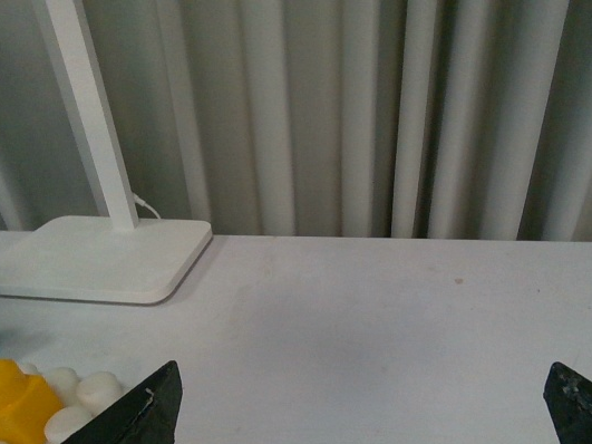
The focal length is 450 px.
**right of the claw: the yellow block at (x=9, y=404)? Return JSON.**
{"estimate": false}

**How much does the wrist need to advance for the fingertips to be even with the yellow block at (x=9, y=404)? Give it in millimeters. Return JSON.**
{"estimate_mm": 99}

